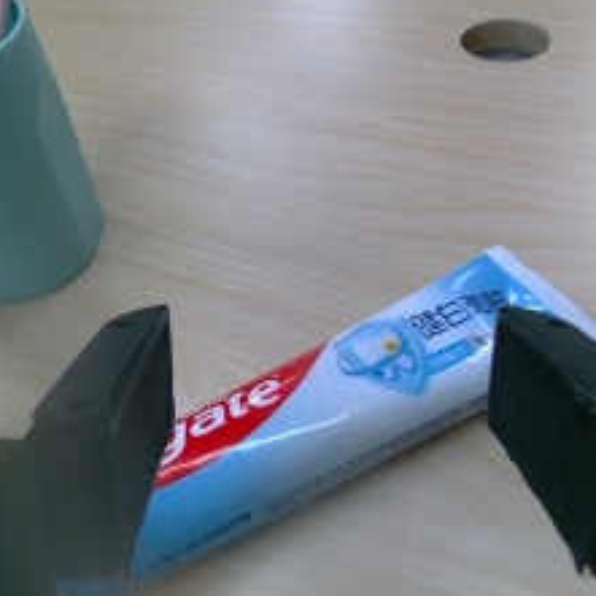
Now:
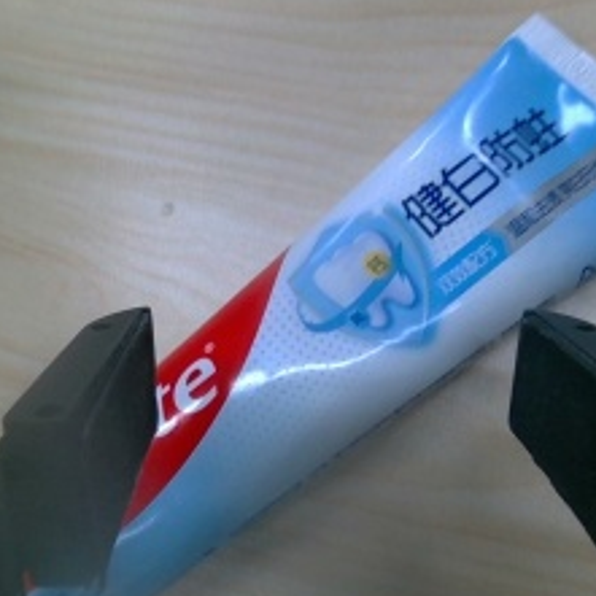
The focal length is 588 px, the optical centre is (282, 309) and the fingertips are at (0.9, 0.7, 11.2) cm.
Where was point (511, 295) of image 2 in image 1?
[476, 377]
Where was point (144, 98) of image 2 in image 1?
[244, 255]
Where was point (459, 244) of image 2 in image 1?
[444, 344]
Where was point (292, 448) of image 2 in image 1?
[323, 444]
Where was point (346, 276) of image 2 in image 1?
[372, 349]
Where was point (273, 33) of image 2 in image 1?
[335, 234]
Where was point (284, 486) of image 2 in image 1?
[312, 475]
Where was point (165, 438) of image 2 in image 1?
[239, 419]
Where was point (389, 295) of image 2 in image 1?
[398, 363]
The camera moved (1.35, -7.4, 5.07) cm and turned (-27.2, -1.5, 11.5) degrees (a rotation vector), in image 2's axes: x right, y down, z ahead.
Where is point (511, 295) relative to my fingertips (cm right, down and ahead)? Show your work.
In image 1: (476, 377)
Lens distortion: small
Corrected for the turn = (476, 377) rotated by (27.2, 1.5, -11.5) degrees = (490, 42)
Shift in y = 42 - 295 = -253 px
Pixels from centre = 42 - 309 = -267 px
Depth = (focal length * move down - pixels from centre * move ahead) / shift = (588 * (-7.4) - (-267) * 5.07) / (-253) = (-4351.2 - (-1353.69)) / (-253) = -2997.51 / (-253) = 11.8 cm
Right of the camera = (x - centre x) * depth / focal length = (511 - 282) * 11.8 / 588 = 4.6 cm
Down from the camera = (y - centre y) * depth / focal length = (295 - 309) * 11.8 / 588 = -0.3 cm
Offset = (right, down, depth) - fingertips = (4.6, -0.3, 11.8) - (0.9, 0.7, 11.2) = (3.7, -1.0, 0.6) cm
Is that point where the fingertips would close? maybe
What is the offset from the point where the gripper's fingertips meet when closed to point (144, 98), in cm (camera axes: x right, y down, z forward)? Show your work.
In image 1: (244, 255)
Lens distortion: small
Corrected for the turn = (244, 255) rotated by (27.2, 1.5, -11.5) degrees = (211, -53)
Shift in y = -53 - 98 = -151 px
Pixels from centre = -53 - 309 = -362 px
Depth = (focal length * move down - pixels from centre * move ahead) / shift = (588 * (-7.4) - (-362) * 5.07) / (-151) = (-4351.2 - (-1835.34)) / (-151) = -2515.86 / (-151) = 16.7 cm
Right of the camera = (x - centre x) * depth / focal length = (144 - 282) * 16.7 / 588 = -3.9 cm
Down from the camera = (y - centre y) * depth / focal length = (98 - 309) * 16.7 / 588 = -6.0 cm
Offset = (right, down, depth) - fingertips = (-3.9, -6.0, 16.7) - (0.9, 0.7, 11.2) = (-4.8, -6.7, 5.5) cm
Is that point where the fingertips would close? no
